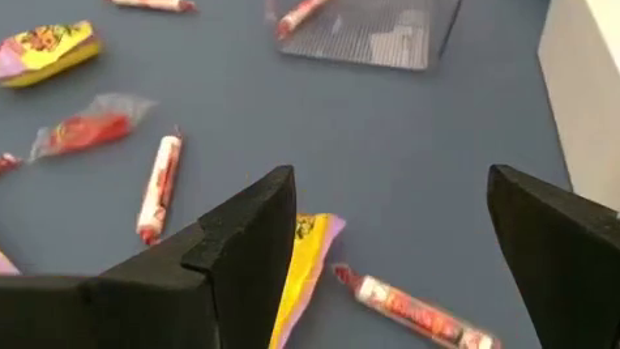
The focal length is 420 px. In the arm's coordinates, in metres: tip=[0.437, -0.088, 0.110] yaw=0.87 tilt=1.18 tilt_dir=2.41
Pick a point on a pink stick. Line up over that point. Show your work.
Pink stick: at (413, 310)
Going straight down, the gripper lands: below the picture
Error right in the picture: about 0.025 m
Error up in the picture: about 0.014 m
Picture right, in the arm's axes = (cos(yaw), sin(yaw)) = (cos(0.87), sin(0.87)) = (0.645, 0.764)
Picture up, in the arm's axes = (-sin(yaw), cos(yaw)) = (-0.764, 0.645)
Move = error right * picture right + error up * picture up = 0.025 * (0.645, 0.764) + 0.014 * (-0.764, 0.645) = (0.005, 0.028) m
Target = tip + move = (0.437, -0.088) + (0.005, 0.028) = (0.442, -0.060) m
Length of the move = sqrt(0.005^2 + 0.028^2) = 0.028 m
Already lined up (within 0.02 m)? 0.028 >= 0.02, so no
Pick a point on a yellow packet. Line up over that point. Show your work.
Yellow packet: at (304, 258)
Going straight down, the gripper lands: below the picture
Error right in the picture: about -0.026 m
Error up in the picture: about 0.033 m
Picture right, in the arm's axes = (cos(yaw), sin(yaw)) = (cos(0.87), sin(0.87)) = (0.645, 0.764)
Picture up, in the arm's axes = (-sin(yaw), cos(yaw)) = (-0.764, 0.645)
Move = error right * picture right + error up * picture up = -0.026 * (0.645, 0.764) + 0.033 * (-0.764, 0.645) = (-0.042, 0.001) m
Target = tip + move = (0.437, -0.088) + (-0.042, 0.001) = (0.395, -0.087) m
Length of the move = sqrt((-0.042)^2 + 0.001^2) = 0.042 m
Already lined up (within 0.02 m)? 0.042 >= 0.02, so no
